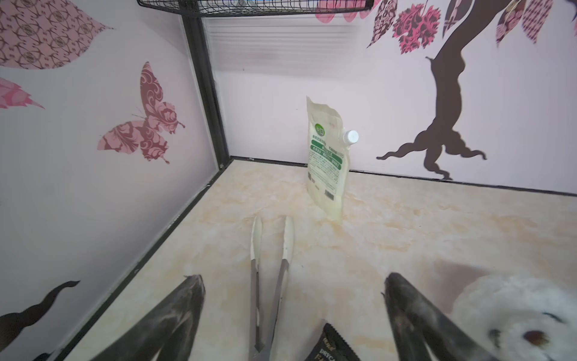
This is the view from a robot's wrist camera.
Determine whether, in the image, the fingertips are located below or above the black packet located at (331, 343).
above
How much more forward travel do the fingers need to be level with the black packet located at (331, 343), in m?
0.065 metres
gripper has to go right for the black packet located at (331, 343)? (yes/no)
yes
